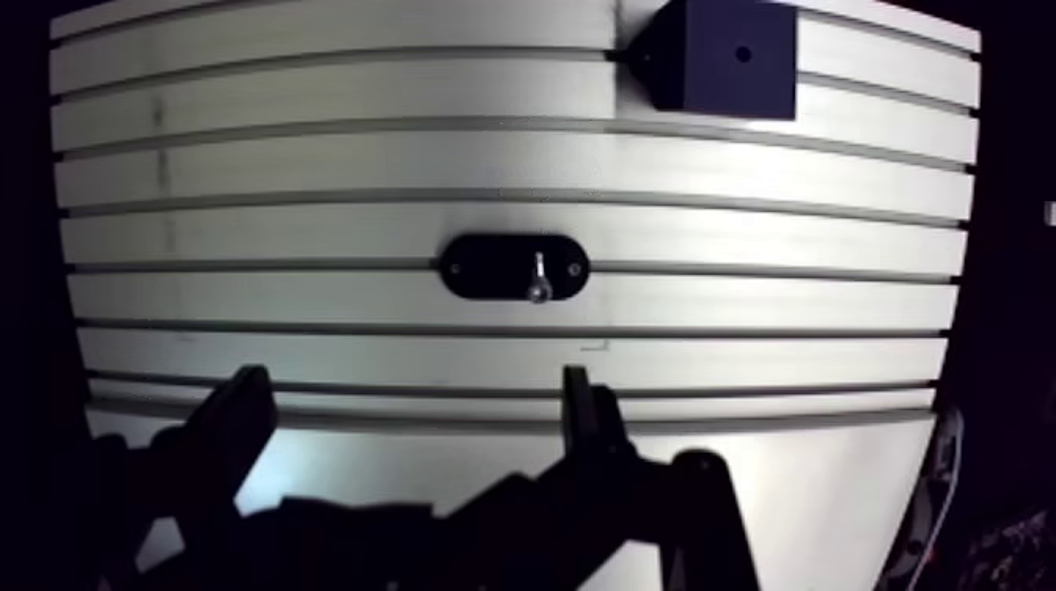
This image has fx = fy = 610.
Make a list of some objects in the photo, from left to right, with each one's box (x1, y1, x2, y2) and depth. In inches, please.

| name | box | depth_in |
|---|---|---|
| black oval plate | [438, 234, 591, 300] | 16.4 |
| metal eye bolt | [526, 253, 553, 303] | 15.1 |

